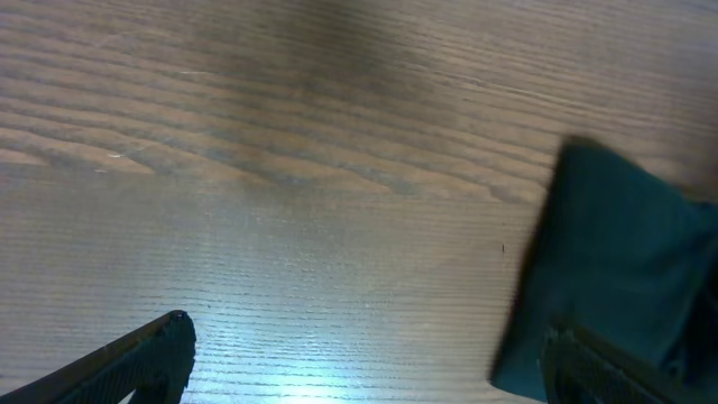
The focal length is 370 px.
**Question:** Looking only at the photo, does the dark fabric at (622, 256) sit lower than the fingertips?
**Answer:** no

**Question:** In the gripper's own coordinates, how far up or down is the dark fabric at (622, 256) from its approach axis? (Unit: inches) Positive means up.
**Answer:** -4.1

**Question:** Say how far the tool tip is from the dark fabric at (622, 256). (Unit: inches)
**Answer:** 12.0

